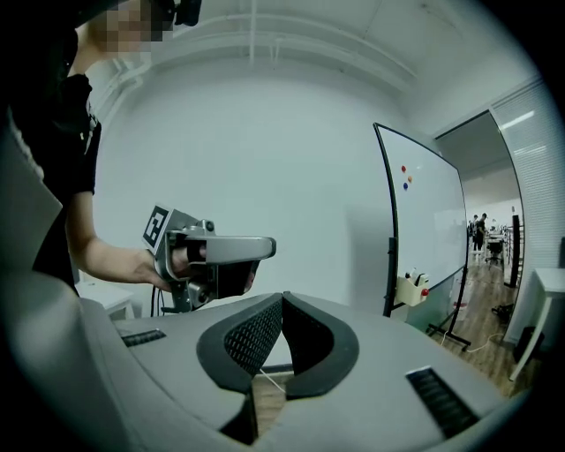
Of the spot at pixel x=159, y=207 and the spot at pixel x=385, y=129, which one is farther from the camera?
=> the spot at pixel x=385, y=129
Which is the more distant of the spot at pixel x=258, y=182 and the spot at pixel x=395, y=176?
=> the spot at pixel x=258, y=182
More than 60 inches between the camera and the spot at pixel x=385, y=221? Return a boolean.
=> false
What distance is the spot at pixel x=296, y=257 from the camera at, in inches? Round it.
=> approximately 33 inches
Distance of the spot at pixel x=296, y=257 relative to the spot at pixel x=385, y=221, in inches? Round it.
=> approximately 32 inches
